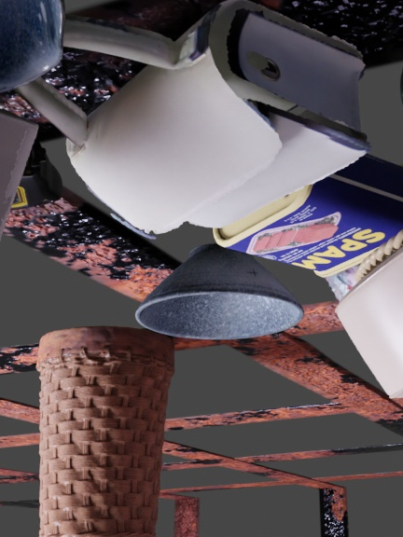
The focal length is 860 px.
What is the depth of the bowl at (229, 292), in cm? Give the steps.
Endpoints: (135, 313), (303, 313)
Physical span ≈ 14.0 cm
Span in pixels = 303 − 135 = 168 px
Depth = focal length × physical span ÷ span in pixels = 860 × 14.0 ÷ 168 = 71.7 cm
